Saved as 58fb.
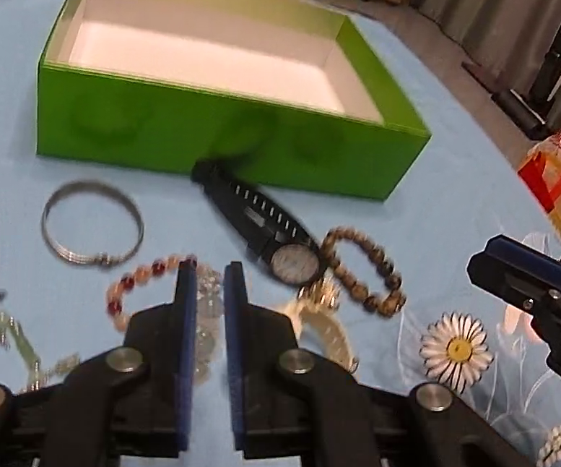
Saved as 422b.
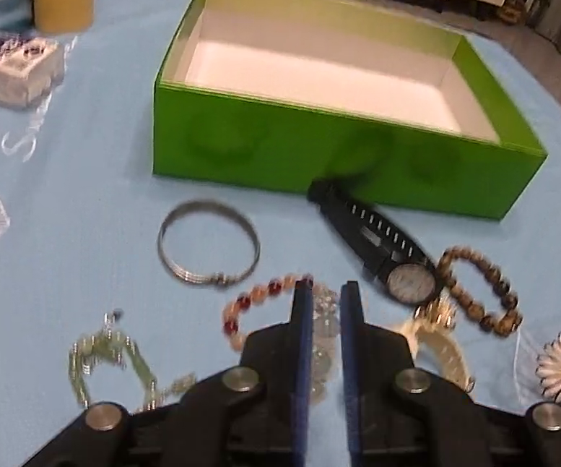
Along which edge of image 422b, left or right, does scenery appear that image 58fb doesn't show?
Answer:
left
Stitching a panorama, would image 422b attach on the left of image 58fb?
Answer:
yes
